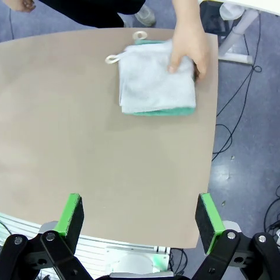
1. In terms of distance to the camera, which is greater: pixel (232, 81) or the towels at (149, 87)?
pixel (232, 81)
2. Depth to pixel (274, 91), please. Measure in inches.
around 51.0 inches
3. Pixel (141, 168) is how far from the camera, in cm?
around 54.3 centimeters
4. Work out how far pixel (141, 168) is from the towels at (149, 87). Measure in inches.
around 8.2 inches
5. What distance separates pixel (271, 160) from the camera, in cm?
around 133.9 centimeters
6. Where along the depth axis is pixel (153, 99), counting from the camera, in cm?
around 46.3 centimeters
